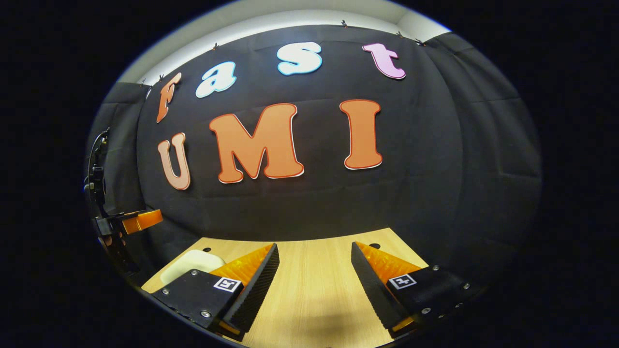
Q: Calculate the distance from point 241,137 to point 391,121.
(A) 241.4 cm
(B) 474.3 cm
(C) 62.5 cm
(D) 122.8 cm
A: (C) 62.5 cm
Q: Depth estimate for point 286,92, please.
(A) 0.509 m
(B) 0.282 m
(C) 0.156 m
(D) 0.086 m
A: (A) 0.509 m
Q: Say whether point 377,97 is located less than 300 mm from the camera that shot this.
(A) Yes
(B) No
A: (B) No
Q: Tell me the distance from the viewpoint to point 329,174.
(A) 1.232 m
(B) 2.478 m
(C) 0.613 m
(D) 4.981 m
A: (C) 0.613 m
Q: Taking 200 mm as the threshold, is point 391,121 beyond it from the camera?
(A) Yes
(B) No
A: (A) Yes
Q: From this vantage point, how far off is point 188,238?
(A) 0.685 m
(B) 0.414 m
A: (A) 0.685 m
